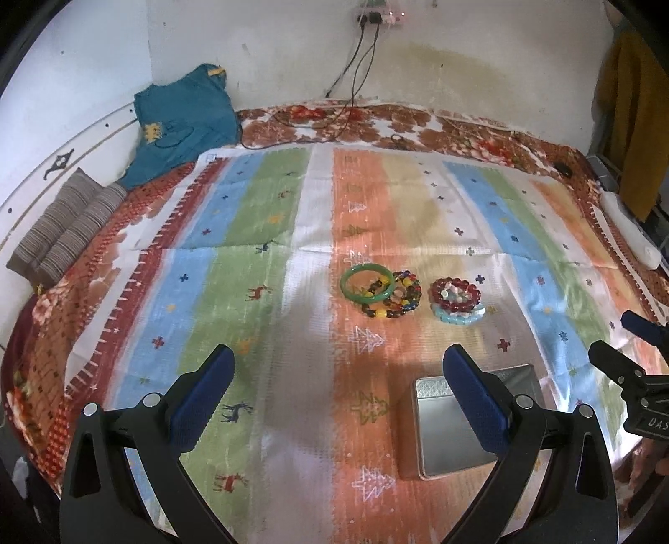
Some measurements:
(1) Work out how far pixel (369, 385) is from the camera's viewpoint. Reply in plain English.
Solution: From the lens, pixel (369, 385) is about 10.2 in away.
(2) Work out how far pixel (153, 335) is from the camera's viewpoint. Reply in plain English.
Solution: From the lens, pixel (153, 335) is about 10.9 in away.
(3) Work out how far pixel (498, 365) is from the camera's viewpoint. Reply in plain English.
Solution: From the lens, pixel (498, 365) is about 10.6 in away.
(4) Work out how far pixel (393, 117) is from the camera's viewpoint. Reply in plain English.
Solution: From the lens, pixel (393, 117) is about 30.8 in away.
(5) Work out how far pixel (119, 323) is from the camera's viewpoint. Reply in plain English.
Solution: From the lens, pixel (119, 323) is about 11.0 in away.
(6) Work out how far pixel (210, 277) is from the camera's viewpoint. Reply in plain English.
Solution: From the lens, pixel (210, 277) is about 13.8 in away.
